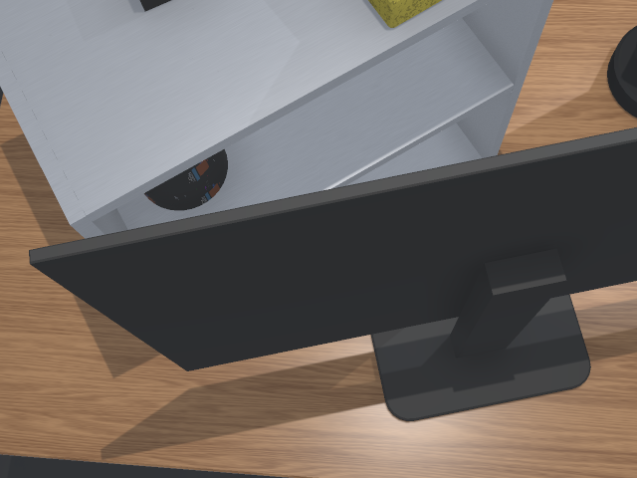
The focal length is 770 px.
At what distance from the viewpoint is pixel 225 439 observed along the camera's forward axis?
2.686 ft

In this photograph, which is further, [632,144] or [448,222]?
[448,222]

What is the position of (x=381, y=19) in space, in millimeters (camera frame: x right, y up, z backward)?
(44, 153, -538)

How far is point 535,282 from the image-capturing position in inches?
22.27

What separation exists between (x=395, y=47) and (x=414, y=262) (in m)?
0.15

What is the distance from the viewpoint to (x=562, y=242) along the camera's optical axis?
22.27 inches

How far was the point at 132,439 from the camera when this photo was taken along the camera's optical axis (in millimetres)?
825

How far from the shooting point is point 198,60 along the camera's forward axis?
537 millimetres

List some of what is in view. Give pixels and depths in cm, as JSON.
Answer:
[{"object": "monitor", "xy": [388, 274], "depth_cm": 55.7}]

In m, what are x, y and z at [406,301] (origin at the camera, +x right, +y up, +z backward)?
(0.074, -0.052, -0.647)

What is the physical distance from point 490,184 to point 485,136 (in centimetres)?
43.9

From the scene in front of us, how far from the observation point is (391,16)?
1.706 feet

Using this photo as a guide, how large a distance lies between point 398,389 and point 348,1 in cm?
42.8

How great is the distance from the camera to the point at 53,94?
0.54m

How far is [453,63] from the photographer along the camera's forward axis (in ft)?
2.38

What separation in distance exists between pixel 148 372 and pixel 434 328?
0.32 metres

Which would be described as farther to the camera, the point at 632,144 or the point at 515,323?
the point at 515,323
